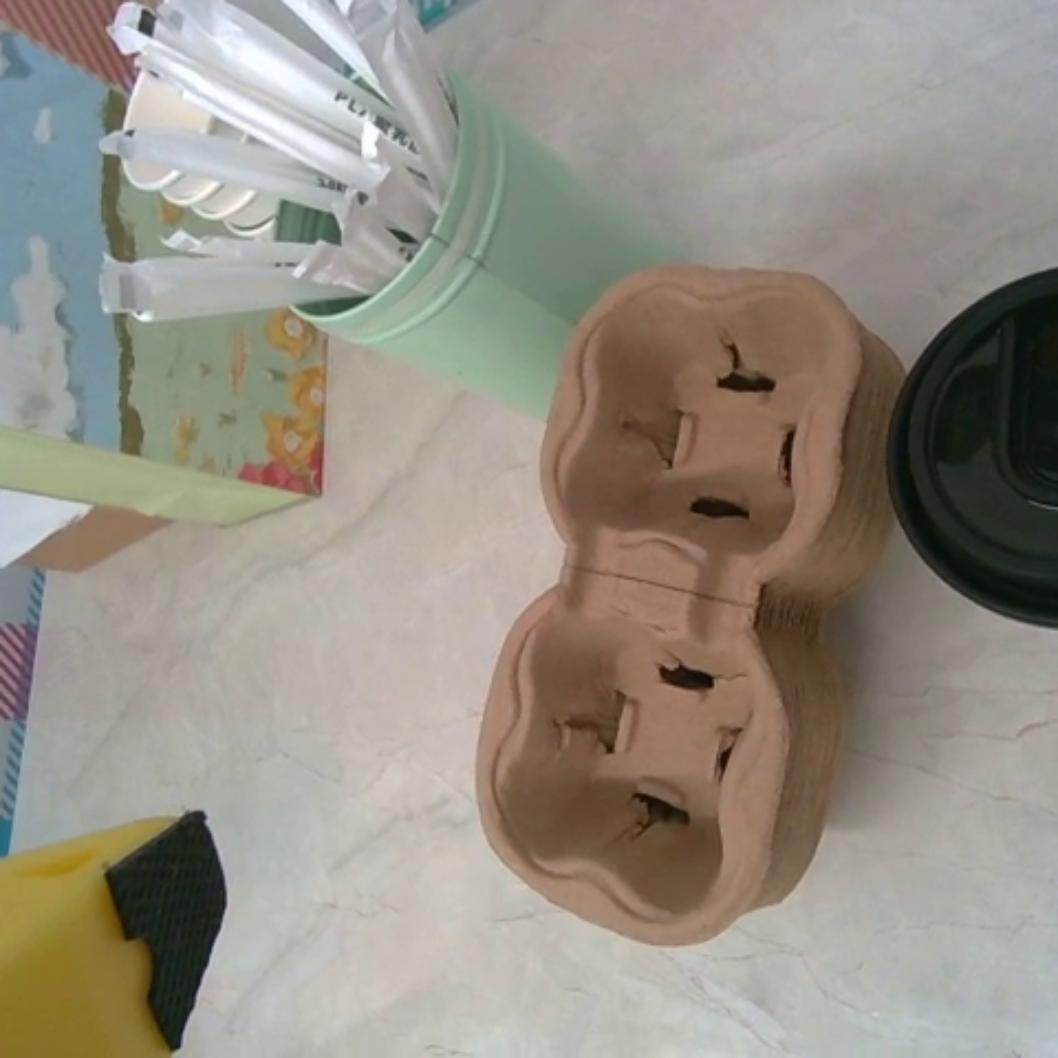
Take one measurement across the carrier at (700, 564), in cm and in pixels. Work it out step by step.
Real size ~ 21.1 cm
Endpoints: (619, 932), (765, 271)
Size in the image = sqrt((765 - 619)**2 + (932 - 271)**2) = 677 px
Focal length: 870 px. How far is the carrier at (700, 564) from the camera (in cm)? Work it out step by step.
Depth = focal length * real size / size in the image = 870 * 21.1 / 677 = 27.1 cm
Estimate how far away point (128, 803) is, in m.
0.623
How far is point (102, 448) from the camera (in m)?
0.450
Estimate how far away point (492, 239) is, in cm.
30.2
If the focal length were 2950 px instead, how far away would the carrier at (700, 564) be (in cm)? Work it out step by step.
Depth = focal length * real size / size in the image = 2950 * 21.1 / 677 = 91.9 cm
